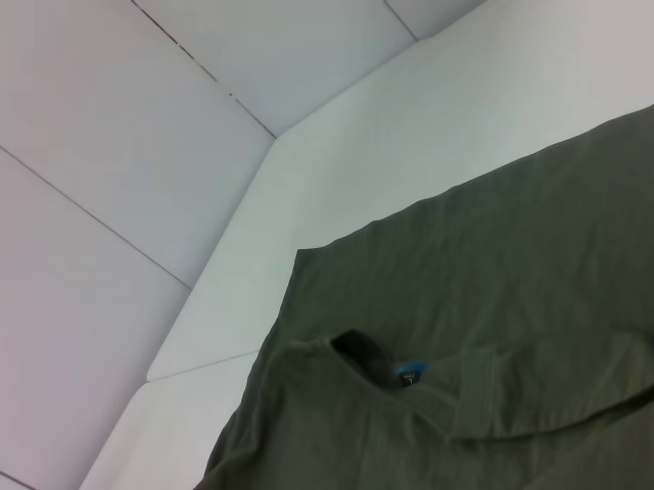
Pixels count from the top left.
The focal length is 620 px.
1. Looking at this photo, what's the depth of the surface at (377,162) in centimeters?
85.5 centimetres
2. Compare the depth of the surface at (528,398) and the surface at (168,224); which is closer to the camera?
the surface at (528,398)
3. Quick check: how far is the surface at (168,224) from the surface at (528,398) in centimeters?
84.2 centimetres
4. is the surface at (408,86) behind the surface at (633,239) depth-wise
yes
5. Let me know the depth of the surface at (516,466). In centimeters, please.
37.8 centimetres
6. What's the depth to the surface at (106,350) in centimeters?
99.5 centimetres
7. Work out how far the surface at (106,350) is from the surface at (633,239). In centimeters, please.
81.8 centimetres
